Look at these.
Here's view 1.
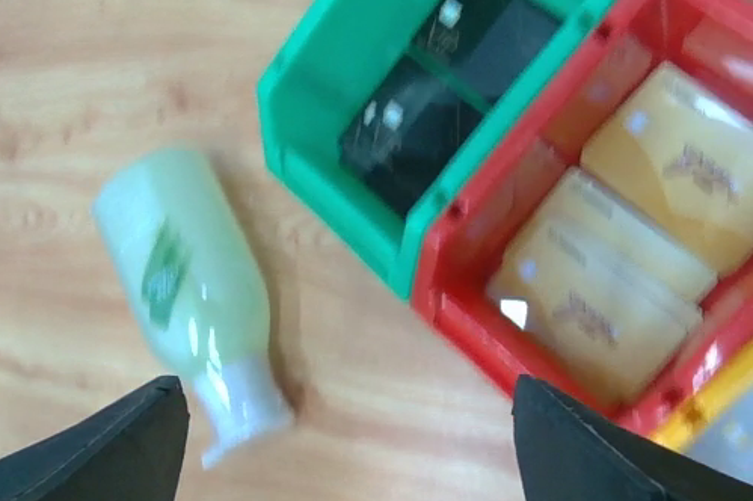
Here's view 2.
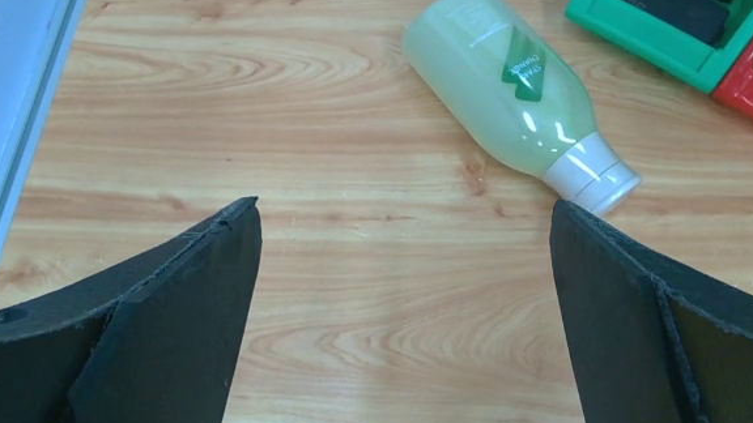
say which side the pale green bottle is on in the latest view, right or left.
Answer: right
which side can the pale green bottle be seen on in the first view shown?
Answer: left
